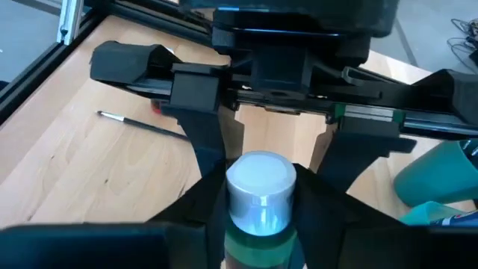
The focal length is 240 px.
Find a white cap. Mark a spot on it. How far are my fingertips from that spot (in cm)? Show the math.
Where the fingertips would meet: pixel (261, 174), depth ≈ 10.9 cm
White cap: pixel (261, 174), depth ≈ 8.4 cm
Ahead = object depth − fingertip depth = 8.4 − 10.9 = -2.5 cm
Right of the fingertips ≈ -0.2 cm
Down from the fingertips ≈ -0.4 cm
Distance = √(ahead² + right² + down²) = √((-2.5)² + (-0.2)² + (-0.4)²) = 2.5 cm
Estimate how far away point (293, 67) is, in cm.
8.5
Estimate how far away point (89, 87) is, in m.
0.331
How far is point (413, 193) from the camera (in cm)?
34.7
